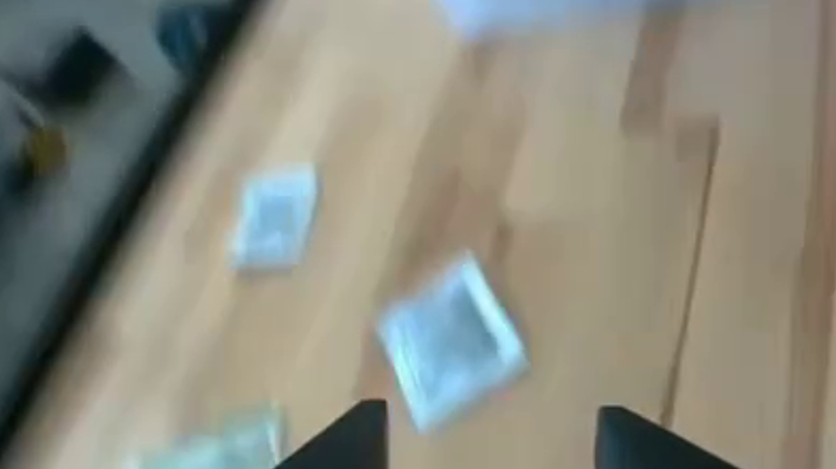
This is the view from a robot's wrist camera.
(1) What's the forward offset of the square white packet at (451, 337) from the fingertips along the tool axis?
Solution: About 16.6 centimetres.
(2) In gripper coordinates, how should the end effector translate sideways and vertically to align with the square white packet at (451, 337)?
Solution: 0.4 centimetres left; 5.1 centimetres down.
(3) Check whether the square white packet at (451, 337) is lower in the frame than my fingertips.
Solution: No.
